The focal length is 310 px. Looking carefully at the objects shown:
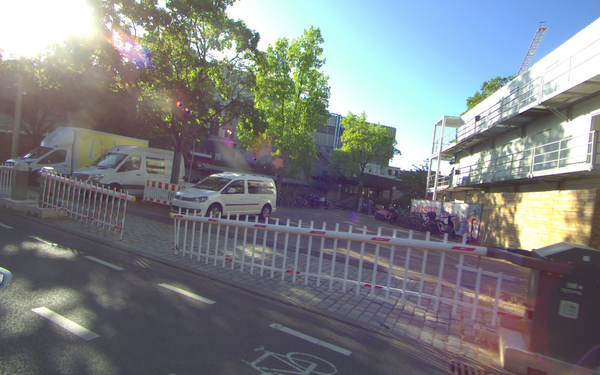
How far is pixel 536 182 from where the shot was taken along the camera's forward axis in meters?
13.4

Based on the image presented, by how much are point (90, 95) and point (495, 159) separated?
98.3 ft

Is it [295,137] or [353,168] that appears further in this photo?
[353,168]

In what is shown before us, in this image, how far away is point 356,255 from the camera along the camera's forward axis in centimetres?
836

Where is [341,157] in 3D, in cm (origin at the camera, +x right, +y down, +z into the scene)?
(439, -401, 3365)

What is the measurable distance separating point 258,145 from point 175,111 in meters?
11.4

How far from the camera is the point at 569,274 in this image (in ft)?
10.4

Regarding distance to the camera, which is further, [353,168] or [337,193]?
[337,193]

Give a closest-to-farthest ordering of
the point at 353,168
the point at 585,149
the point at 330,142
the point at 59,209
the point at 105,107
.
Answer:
the point at 59,209 < the point at 585,149 < the point at 105,107 < the point at 353,168 < the point at 330,142

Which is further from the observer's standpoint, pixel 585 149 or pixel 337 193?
pixel 337 193

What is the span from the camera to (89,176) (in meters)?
13.0

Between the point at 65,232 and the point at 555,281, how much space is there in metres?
9.45

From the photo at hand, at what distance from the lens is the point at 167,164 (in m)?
16.2

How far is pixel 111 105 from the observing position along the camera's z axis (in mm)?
23374

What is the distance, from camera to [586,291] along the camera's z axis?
325cm

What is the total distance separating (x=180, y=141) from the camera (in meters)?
14.2

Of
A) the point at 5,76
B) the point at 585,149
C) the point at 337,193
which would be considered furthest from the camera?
the point at 337,193

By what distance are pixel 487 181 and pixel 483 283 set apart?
35.5ft

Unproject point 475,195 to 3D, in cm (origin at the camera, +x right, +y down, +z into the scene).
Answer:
(949, -4, 1684)

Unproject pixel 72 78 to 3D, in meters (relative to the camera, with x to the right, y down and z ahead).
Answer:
(-9.57, -4.69, 12.87)

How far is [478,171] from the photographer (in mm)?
19554

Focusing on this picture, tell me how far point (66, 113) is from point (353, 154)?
89.0ft

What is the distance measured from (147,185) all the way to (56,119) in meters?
14.3
